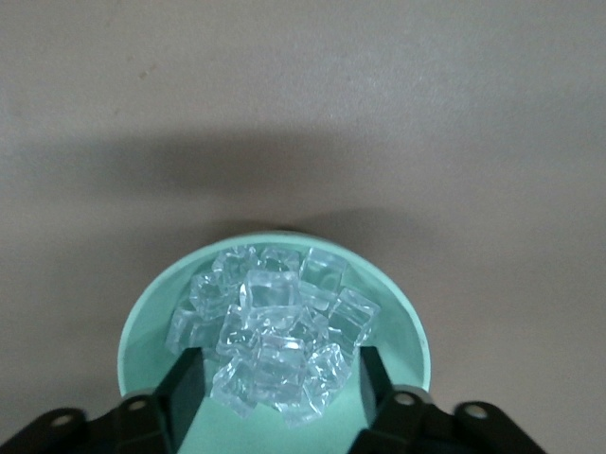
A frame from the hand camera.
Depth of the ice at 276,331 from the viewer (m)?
0.183 m.
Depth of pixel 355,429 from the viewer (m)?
0.187 m.
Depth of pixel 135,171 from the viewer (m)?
0.186 m.
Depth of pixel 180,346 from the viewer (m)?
0.182 m.
